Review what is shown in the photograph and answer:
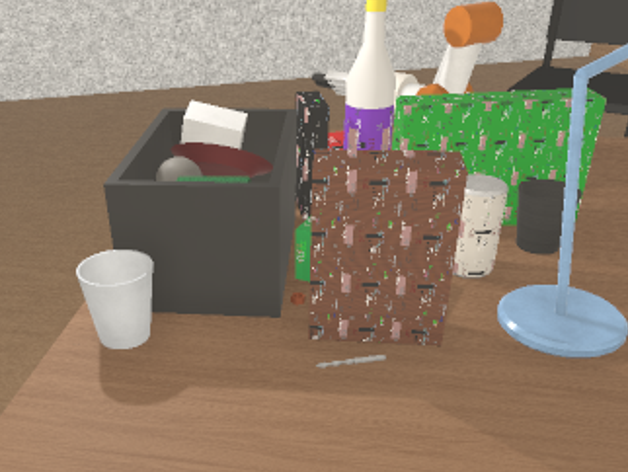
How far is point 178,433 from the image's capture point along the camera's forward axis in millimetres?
644

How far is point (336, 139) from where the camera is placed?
1350 mm

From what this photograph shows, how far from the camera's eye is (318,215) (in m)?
0.727

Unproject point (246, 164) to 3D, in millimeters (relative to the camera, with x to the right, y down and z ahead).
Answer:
(-91, -95, 930)

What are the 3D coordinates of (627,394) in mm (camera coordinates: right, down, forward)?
(317, 163, 723)

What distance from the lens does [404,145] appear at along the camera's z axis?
1006 millimetres

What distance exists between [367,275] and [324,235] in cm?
6.8

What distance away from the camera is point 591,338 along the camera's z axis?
2.566 feet

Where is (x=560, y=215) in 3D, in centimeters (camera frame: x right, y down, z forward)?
(32.5, -2.5, 96.5)

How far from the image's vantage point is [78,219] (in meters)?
2.629

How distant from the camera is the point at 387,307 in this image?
2.533 feet

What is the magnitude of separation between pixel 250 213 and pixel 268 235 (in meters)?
0.033

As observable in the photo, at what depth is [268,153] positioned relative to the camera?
1.050 metres

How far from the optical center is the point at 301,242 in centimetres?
89.8
